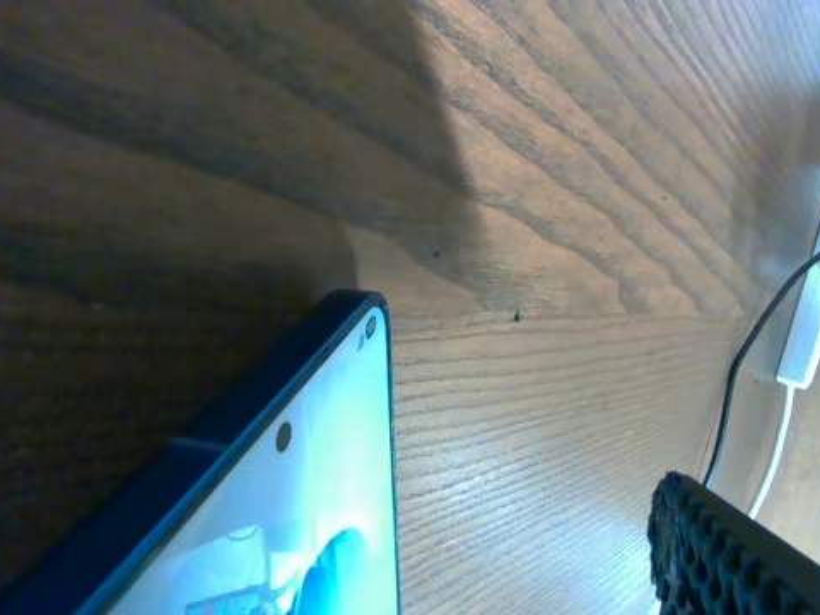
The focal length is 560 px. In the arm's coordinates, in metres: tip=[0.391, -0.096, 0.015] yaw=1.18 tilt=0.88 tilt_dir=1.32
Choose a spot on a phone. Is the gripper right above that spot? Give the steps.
Phone: at (272, 544)
Where the gripper would land: (411, 477)
Error right in the image ≈ -0.031 m
Error up in the image ≈ 0.010 m (measured parallel to the ground, though from here the point appears below the landing spot)
Image right, in the arm's axes = (cos(yaw), sin(yaw)) = (cos(1.18), sin(1.18)) = (0.381, 0.925)
Image up, in the arm's axes = (-sin(yaw), cos(yaw)) = (-0.925, 0.381)
Move = error right · image right + error up · image up = -0.031 · (0.381, 0.925) + 0.010 · (-0.925, 0.381) = (-0.021, -0.025) m
Target = tip + move = (0.391, -0.096) + (-0.021, -0.025) = (0.370, -0.121) m
Distance to move = √((-0.021)² + (-0.025)²) = 0.033 m
Lined up (within 0.02 m)? 0.033 ≥ 0.02, so no
